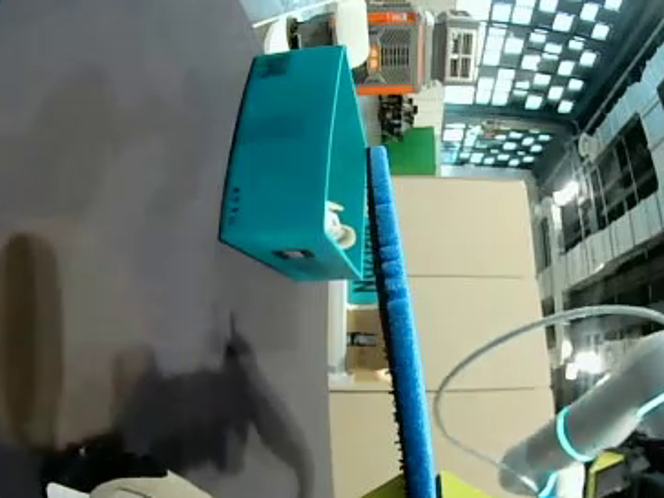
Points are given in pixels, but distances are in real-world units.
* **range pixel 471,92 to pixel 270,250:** 8.07 m
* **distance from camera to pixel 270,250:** 0.55 m
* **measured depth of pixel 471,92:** 7.30 m
